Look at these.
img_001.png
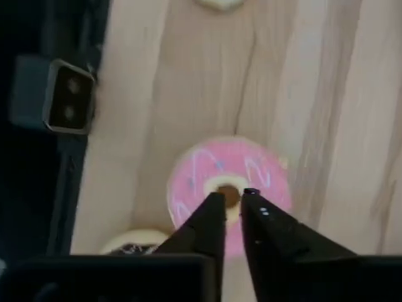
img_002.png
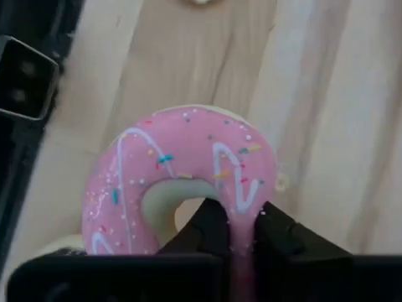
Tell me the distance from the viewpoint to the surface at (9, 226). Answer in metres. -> 0.19 metres
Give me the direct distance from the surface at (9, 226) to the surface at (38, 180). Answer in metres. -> 0.04 metres
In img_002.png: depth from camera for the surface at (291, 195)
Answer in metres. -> 0.16 metres
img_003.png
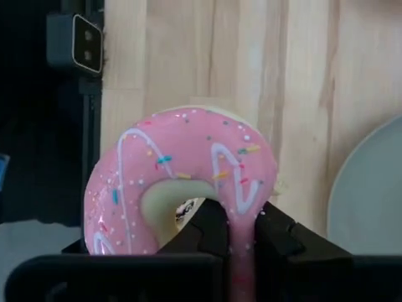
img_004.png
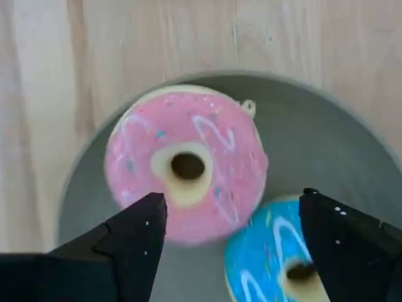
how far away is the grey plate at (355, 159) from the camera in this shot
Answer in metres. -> 0.15 metres
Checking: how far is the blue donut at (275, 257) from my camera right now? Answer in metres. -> 0.13 metres
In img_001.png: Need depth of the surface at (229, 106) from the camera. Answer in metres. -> 0.18 metres
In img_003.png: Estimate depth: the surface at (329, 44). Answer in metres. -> 0.24 metres
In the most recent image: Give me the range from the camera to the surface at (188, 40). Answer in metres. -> 0.16 metres
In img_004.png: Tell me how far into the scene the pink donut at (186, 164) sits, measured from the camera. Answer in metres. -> 0.13 metres
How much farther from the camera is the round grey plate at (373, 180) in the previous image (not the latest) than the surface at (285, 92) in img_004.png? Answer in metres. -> 0.09 metres
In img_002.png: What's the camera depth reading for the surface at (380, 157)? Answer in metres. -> 0.16 metres
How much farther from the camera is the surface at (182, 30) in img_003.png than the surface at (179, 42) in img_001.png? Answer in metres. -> 0.07 metres
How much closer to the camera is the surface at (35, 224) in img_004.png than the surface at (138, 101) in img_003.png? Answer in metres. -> 0.08 metres
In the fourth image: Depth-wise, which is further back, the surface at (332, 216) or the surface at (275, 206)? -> The surface at (275, 206)
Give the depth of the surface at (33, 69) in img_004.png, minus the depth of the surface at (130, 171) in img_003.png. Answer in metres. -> 0.08 metres
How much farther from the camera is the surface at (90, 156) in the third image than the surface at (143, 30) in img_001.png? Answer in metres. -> 0.09 metres
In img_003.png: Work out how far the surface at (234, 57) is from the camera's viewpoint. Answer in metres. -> 0.25 metres
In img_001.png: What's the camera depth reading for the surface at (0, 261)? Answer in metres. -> 0.21 metres
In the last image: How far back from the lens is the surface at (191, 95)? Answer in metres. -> 0.12 metres
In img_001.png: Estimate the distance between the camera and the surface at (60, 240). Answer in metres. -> 0.20 metres
